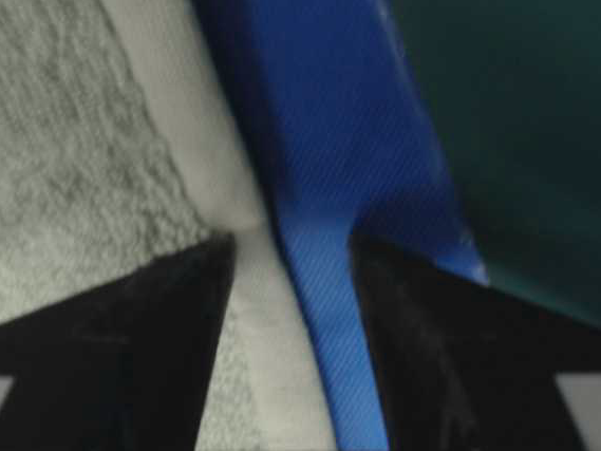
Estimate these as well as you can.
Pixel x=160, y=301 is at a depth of 10.6 centimetres.
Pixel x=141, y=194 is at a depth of 16.1 centimetres.
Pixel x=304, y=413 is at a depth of 17.3 centimetres.
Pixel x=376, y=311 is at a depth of 13.1 centimetres.
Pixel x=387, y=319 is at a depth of 12.2 centimetres.
